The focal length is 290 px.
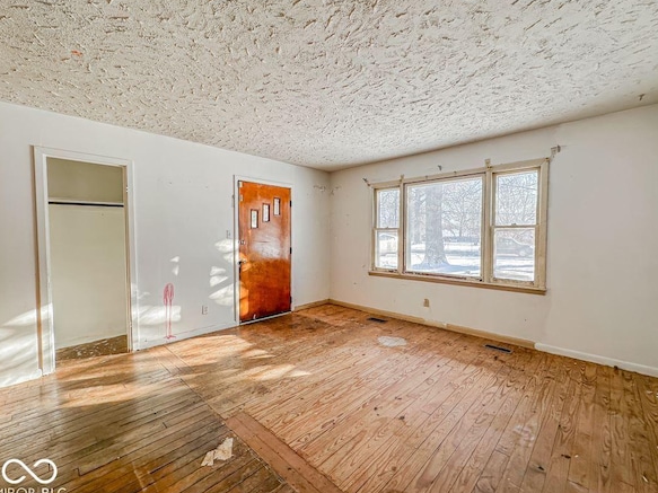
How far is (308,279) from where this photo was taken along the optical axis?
5.36 m

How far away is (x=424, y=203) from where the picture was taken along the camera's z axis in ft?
14.3

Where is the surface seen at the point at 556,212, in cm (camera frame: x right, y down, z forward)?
(255, -38, 318)

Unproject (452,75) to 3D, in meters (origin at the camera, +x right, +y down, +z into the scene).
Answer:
(0.94, -1.30, 2.17)

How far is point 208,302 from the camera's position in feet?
13.3

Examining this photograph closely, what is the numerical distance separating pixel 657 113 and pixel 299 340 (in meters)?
4.35

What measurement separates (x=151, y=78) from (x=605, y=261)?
14.7 feet

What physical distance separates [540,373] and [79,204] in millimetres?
5705

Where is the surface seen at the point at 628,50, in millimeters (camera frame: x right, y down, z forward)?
(1959, -1285, 1849)

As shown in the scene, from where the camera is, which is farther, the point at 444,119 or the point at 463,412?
the point at 444,119

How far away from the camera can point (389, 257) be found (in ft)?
15.9

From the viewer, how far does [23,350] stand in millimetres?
2753

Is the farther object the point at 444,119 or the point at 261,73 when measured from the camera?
the point at 444,119

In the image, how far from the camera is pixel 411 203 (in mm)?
4532

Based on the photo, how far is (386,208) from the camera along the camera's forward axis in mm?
4855

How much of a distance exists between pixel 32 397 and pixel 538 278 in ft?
16.6

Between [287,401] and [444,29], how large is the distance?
9.21ft

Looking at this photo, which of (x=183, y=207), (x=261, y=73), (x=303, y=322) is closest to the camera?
(x=261, y=73)

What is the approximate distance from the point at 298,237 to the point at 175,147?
2.30 meters

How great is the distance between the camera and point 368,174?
5.01 meters

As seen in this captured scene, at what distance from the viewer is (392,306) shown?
473 centimetres

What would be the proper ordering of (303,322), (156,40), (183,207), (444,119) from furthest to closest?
(303,322)
(183,207)
(444,119)
(156,40)

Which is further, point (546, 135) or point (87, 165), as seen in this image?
point (87, 165)
